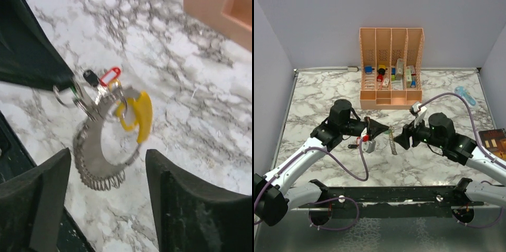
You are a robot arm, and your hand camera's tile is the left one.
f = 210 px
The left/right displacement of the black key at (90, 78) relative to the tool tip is 4.3 centimetres to the left.
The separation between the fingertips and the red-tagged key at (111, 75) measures 27.8 centimetres.
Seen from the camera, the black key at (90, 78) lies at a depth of 41.6 centimetres.
